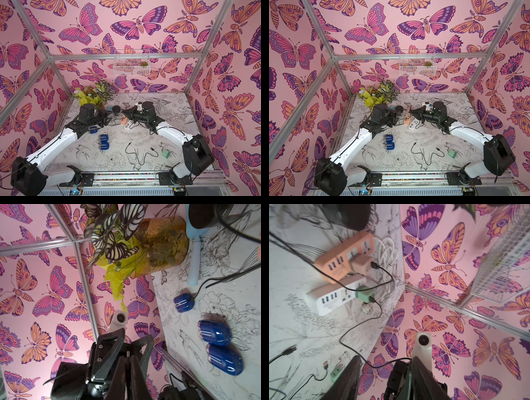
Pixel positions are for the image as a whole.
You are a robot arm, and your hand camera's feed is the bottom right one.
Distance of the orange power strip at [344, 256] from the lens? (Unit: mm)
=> About 230 mm
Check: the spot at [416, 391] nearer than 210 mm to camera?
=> Yes
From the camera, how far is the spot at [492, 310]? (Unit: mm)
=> About 713 mm
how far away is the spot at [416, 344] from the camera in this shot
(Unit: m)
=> About 0.255 m
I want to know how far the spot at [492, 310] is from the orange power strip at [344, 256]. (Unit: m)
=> About 0.832 m
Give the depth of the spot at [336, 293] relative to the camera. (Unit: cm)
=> About 24.6 cm
